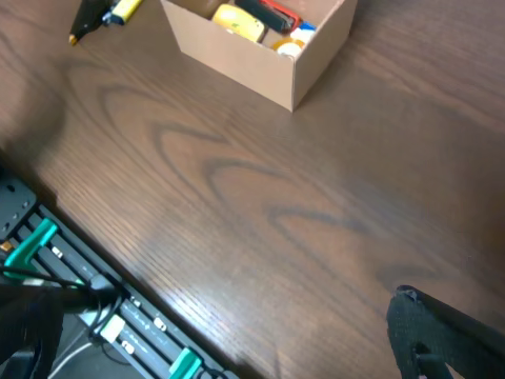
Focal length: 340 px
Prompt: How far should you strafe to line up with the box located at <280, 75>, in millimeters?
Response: right by 67

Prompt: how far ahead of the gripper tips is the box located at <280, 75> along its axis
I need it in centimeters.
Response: 34.1

